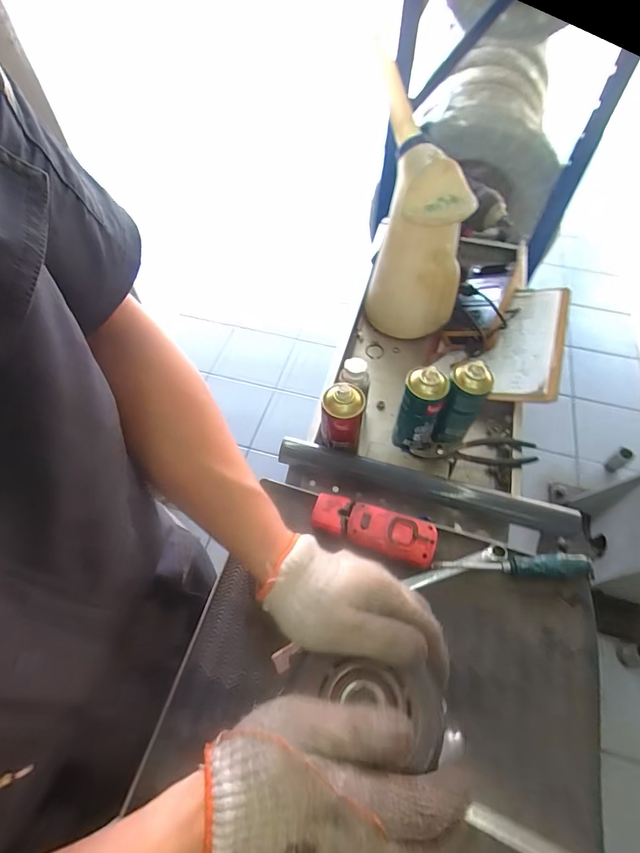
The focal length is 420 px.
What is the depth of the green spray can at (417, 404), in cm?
66.1
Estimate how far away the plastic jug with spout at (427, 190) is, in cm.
78.5
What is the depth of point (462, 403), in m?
0.628
